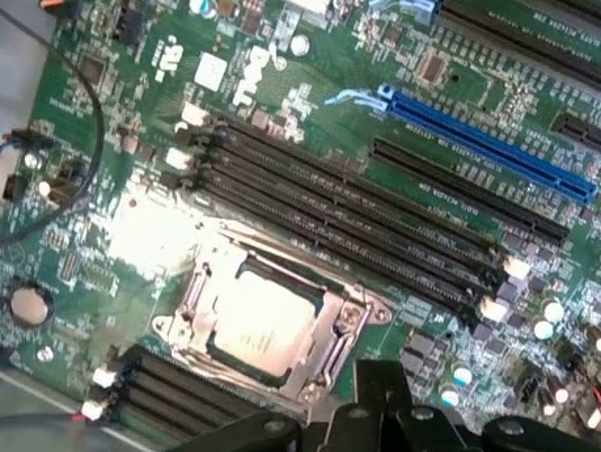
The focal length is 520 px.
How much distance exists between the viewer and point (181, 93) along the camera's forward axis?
0.775 ft

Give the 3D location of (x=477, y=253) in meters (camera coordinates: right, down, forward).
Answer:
(0.077, 0.012, 0.220)

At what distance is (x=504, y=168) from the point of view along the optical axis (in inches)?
8.37

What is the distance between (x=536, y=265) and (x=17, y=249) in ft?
0.826

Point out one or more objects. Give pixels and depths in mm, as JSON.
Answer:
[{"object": "green motherboard", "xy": [118, 85], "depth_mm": 241}, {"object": "socket", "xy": [335, 337], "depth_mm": 237}, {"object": "cpu", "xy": [254, 322], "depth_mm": 242}]

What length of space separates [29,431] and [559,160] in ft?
0.900

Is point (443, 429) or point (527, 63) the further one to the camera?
point (527, 63)

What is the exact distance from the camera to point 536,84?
204 mm

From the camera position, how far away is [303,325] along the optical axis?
0.238 meters

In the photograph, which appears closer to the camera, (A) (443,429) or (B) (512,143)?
(A) (443,429)

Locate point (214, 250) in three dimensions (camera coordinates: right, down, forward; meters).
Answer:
(-0.040, 0.012, 0.242)

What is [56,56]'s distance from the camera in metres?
0.245

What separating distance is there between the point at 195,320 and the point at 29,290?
3.48 inches

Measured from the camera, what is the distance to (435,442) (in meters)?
0.095

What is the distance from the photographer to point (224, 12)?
0.222 m

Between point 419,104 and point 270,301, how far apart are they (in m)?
0.109

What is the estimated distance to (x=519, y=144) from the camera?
0.688ft

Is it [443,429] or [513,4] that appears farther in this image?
[513,4]
